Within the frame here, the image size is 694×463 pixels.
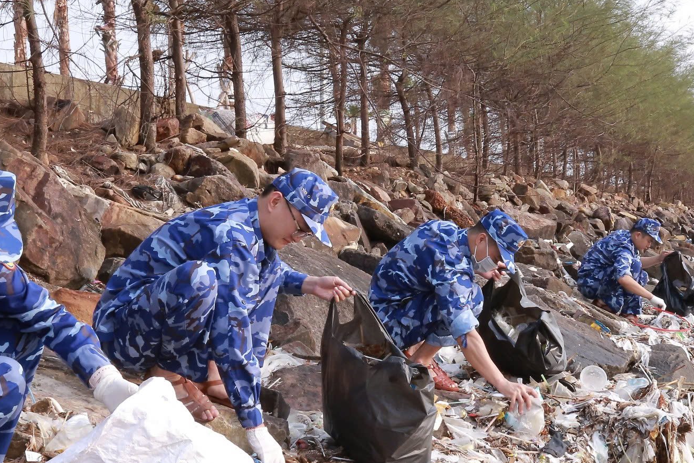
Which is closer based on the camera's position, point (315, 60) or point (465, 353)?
point (465, 353)

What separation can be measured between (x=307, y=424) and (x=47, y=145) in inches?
183

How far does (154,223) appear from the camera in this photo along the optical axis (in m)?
6.73

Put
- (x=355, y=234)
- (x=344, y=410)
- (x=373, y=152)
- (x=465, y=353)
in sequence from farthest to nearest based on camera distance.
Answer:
(x=373, y=152), (x=355, y=234), (x=465, y=353), (x=344, y=410)

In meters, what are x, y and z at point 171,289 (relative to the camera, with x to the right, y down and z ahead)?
(-0.65, 0.22, 3.77)

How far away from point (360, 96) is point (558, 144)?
36.2ft

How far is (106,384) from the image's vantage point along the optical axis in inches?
96.8

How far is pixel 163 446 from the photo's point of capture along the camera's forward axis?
2140 millimetres

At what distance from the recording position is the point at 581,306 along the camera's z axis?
872 cm

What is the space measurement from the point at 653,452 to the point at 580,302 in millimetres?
3670

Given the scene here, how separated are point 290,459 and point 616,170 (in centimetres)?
2959

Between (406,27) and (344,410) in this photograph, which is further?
(406,27)

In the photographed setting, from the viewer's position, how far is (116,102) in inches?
406

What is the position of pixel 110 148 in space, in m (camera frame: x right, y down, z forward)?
(-2.08, -0.73, 8.96)

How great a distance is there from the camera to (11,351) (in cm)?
268

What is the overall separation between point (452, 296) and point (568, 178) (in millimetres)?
23185

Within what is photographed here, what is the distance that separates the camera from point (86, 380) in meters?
2.59

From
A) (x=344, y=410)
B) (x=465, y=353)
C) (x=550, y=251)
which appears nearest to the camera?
(x=344, y=410)

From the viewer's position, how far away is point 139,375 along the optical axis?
4107 mm

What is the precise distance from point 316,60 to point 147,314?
8.92 meters

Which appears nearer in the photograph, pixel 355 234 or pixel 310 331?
pixel 310 331

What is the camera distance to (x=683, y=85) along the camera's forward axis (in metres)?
27.3

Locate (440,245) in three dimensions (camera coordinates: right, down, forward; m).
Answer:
(0.50, 0.07, 5.29)
